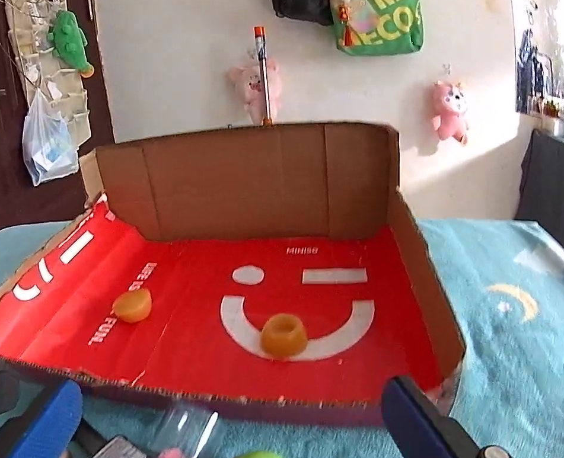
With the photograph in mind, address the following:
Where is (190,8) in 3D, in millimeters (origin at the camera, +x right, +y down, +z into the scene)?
(-328, -902, 1238)

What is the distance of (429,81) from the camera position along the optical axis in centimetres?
128.0

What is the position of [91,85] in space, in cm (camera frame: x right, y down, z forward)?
(-76.0, -62.6, 128.2)

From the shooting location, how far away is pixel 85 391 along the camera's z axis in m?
0.216

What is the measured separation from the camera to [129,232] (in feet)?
1.440

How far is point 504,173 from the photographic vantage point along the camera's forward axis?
4.550ft

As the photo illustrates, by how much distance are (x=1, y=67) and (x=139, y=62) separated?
0.643 meters

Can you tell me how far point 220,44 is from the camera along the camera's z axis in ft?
4.257

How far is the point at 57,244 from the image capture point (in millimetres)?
337

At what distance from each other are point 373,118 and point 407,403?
1.414 m

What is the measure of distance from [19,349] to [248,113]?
1242 mm

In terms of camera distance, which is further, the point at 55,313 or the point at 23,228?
the point at 23,228

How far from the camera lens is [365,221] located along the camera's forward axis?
41.6 centimetres

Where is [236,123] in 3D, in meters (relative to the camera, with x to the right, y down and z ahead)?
(-0.176, -0.434, 1.436)

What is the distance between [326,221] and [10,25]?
1.153 m

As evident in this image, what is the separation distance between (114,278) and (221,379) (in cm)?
20.0

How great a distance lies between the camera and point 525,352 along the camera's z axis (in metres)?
0.248

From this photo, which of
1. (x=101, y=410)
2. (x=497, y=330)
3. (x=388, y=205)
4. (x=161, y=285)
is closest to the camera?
(x=101, y=410)

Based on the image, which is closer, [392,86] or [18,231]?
[18,231]

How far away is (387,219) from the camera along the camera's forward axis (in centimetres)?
41.1

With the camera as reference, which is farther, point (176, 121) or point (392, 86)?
point (176, 121)

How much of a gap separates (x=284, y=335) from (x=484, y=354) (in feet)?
0.554

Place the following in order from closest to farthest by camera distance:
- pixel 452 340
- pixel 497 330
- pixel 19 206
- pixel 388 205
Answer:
pixel 452 340 → pixel 497 330 → pixel 388 205 → pixel 19 206
